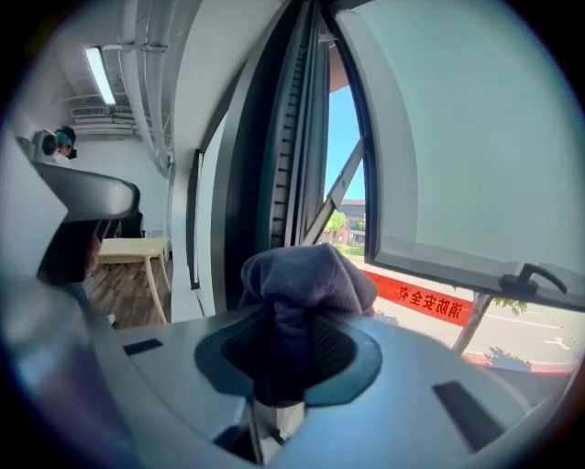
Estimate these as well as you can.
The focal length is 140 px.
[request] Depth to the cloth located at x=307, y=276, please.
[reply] It's roughly 8.6 cm from the lens.
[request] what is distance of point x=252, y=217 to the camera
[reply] It's roughly 13.1 cm from the lens.
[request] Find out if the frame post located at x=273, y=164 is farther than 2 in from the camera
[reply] Yes
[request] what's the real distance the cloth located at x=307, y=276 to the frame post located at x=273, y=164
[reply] Roughly 9.2 cm.
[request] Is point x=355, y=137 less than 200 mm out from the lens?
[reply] No
